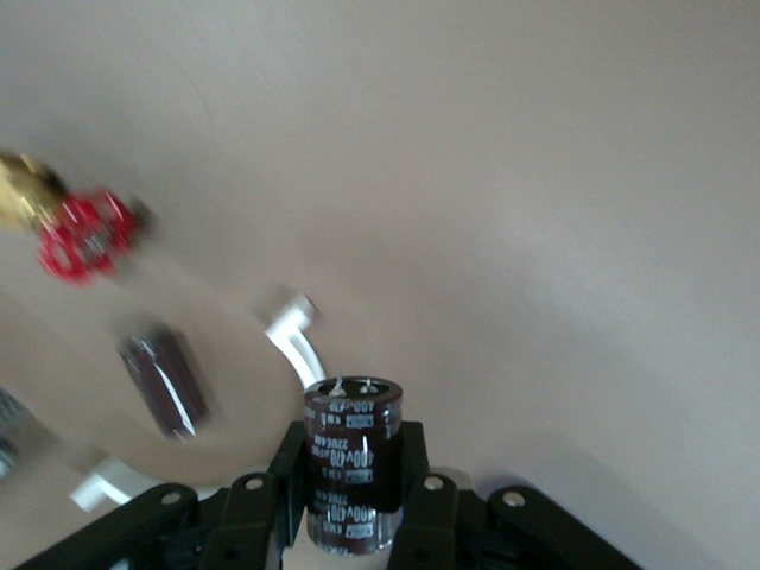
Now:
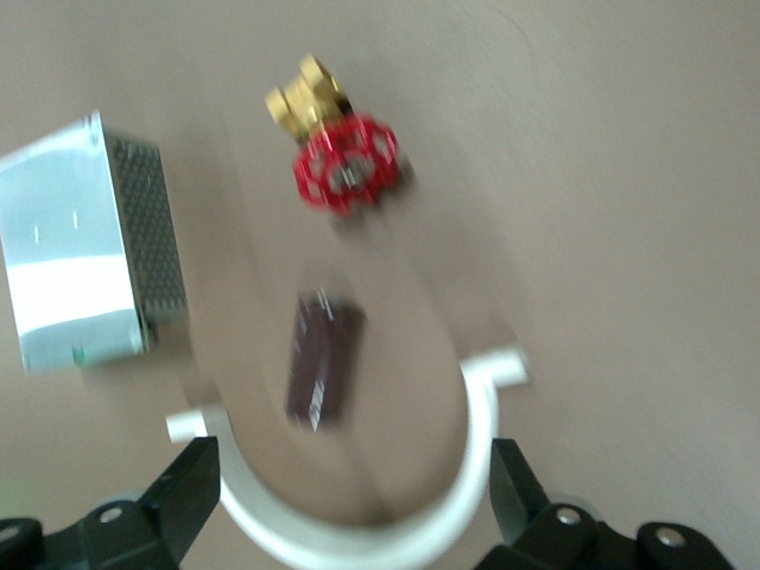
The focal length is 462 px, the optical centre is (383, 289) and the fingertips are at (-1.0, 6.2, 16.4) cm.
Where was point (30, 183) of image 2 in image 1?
out of view
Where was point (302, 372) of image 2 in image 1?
[158, 400]
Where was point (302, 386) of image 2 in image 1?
[165, 409]
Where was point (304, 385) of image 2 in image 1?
[166, 407]
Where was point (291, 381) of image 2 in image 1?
[154, 412]
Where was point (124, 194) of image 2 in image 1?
out of view
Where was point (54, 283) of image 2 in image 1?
out of view
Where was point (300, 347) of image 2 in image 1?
[144, 385]
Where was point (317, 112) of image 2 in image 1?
[29, 200]
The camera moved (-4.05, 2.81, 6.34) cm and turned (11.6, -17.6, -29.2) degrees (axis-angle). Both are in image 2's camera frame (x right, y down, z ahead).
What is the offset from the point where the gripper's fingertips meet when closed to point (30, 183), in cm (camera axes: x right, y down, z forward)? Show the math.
Same point in image 1: out of view, so can't triangulate
Estimated depth ~ 26.8 cm
Right of the camera ~ -20.8 cm
Down from the camera ~ -6.3 cm
From the fingertips = (right, down, depth) - fingertips = (-20.8, -6.3, 26.8) - (-1.0, 6.2, 16.4) = (-19.8, -12.5, 10.4) cm
If I closed now, would that point be between the fingertips? no
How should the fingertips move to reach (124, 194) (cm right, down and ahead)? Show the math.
Same point in image 1: out of view, so can't triangulate
Estimated depth ~ 25.4 cm
Right of the camera ~ -14.4 cm
Down from the camera ~ -5.3 cm
From the fingertips = (right, down, depth) - fingertips = (-14.4, -5.3, 25.4) - (-1.0, 6.2, 16.4) = (-13.4, -11.5, 9.0) cm
If I closed now, would that point be between the fingertips? no
